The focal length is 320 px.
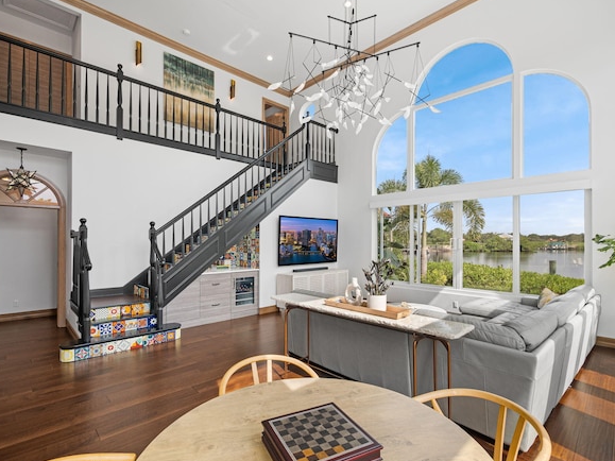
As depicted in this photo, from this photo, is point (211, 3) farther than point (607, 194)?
Yes

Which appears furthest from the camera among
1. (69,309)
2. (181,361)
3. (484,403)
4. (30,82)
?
(30,82)

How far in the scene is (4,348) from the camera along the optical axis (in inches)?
165

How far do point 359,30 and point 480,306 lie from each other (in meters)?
5.61

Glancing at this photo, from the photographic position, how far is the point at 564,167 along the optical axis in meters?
4.79

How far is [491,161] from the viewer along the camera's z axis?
220 inches

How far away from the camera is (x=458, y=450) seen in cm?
102

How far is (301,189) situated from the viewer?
23.3 feet

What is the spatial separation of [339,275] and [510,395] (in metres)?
5.16

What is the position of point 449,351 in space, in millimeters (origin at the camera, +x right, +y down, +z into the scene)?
(1034, 877, 2312)

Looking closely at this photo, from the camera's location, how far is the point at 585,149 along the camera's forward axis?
4636 millimetres

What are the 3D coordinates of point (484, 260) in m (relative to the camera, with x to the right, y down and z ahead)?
(3.08, 0.53, 5.57)

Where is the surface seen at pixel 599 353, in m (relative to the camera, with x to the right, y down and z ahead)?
(3.74, 1.57, 4.06)

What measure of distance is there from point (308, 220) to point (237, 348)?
11.5 ft

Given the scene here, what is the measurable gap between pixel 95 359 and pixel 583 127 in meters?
7.25

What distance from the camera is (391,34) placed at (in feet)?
22.0

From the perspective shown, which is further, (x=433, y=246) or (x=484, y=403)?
(x=433, y=246)

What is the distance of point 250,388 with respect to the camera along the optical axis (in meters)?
1.48

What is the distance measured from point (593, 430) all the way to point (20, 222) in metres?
8.35

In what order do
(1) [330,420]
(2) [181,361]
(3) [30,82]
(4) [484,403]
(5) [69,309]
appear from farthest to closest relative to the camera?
(3) [30,82] → (5) [69,309] → (2) [181,361] → (4) [484,403] → (1) [330,420]

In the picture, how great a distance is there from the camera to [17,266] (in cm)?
585

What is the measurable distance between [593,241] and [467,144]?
2.51m

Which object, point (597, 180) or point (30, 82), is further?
point (30, 82)
